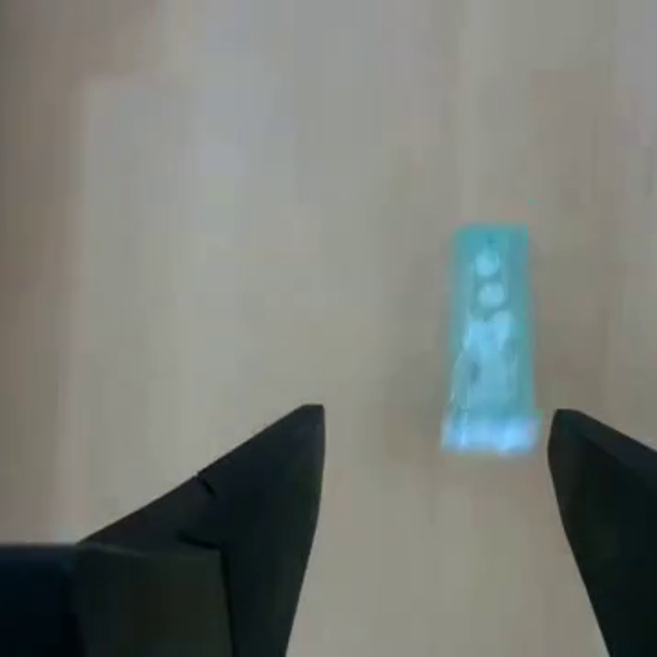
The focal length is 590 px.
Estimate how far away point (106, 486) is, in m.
0.209
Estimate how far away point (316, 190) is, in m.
0.198
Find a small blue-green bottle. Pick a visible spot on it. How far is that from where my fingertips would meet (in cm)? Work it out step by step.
Where the fingertips would meet: at (441, 437), depth: about 11.0 cm
Small blue-green bottle: at (490, 342), depth: about 18.0 cm
Ahead = object depth - fingertip depth = 18.0 - 11.0 = 7.0 cm
Right of the fingertips: about 2.1 cm
Down from the fingertips: about -1.7 cm
Straight-line distance = sqrt(ahead^2 + right^2 + down^2) = sqrt(7.0^2 + 2.1^2 + (-1.7)^2) = 7.5 cm
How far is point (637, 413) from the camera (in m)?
0.174
